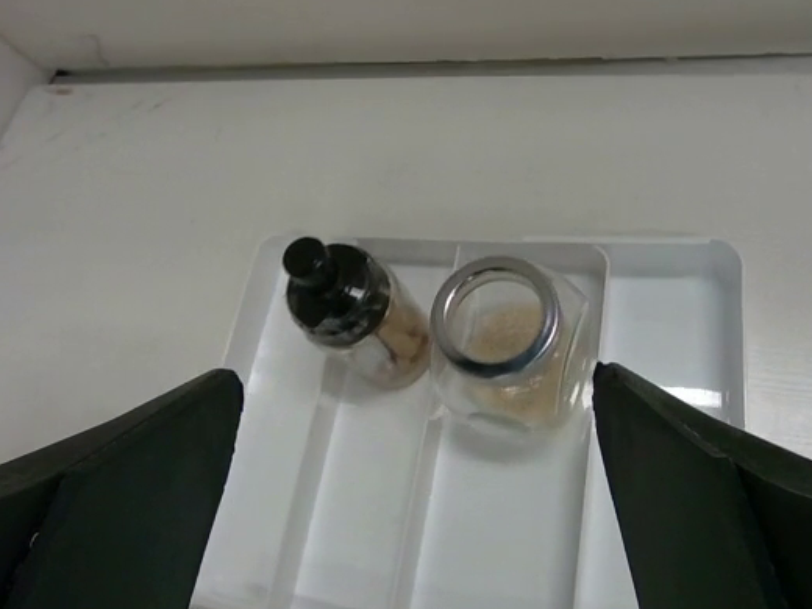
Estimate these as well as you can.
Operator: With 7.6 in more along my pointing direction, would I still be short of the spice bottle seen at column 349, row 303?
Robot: no
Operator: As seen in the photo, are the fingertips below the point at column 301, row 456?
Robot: no
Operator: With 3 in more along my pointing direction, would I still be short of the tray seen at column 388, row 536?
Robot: no
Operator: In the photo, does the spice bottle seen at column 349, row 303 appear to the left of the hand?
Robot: yes
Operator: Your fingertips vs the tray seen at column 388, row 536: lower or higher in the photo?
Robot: higher
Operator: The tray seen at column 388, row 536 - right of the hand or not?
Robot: no
